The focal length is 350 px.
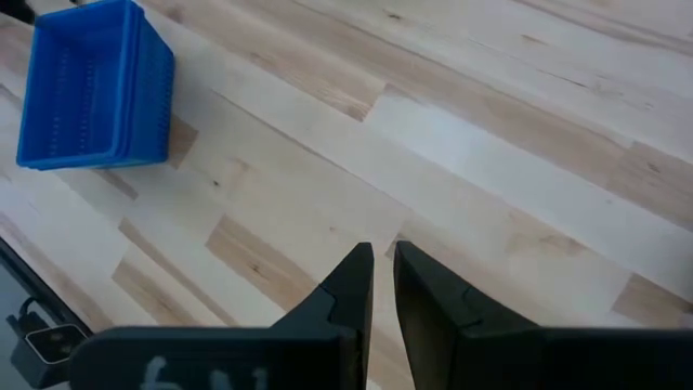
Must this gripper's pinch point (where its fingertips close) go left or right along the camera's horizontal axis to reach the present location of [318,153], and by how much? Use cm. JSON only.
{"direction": "left", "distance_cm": 4.5}

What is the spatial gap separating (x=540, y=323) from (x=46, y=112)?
18.83 inches

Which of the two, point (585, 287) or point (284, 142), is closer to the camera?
point (585, 287)

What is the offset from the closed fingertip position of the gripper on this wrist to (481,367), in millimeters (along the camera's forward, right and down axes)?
(-58, 8, 6)

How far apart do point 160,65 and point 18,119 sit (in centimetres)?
24.1

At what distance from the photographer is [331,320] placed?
0.200ft

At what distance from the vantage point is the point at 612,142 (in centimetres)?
26.7

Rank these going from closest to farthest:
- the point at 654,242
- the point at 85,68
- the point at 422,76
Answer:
the point at 654,242 < the point at 422,76 < the point at 85,68

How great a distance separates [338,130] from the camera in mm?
326

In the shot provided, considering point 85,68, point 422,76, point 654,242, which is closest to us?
point 654,242

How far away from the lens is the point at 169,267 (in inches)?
13.77

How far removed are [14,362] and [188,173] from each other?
22.2 centimetres

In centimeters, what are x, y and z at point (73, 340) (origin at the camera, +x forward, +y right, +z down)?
(33.9, -27.5, 14.0)

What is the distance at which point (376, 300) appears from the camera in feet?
0.97

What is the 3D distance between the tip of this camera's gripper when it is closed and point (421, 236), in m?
0.19

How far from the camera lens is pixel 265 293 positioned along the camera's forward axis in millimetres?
320

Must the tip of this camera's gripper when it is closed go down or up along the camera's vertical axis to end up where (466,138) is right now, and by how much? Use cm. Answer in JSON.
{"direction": "up", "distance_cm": 6.8}

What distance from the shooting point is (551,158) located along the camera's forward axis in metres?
0.28

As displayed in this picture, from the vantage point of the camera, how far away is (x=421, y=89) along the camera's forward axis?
1.023 feet

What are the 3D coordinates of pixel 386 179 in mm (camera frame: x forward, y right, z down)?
(307, 26, -15)

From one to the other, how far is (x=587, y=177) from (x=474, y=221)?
0.09m

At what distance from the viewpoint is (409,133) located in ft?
1.01

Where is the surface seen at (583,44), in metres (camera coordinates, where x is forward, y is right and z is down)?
(0.283, 0.184, -0.123)

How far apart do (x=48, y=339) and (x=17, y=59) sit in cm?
37.0

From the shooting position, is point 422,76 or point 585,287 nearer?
point 585,287

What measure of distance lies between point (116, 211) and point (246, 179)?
15.9 centimetres

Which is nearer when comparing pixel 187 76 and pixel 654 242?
pixel 654 242
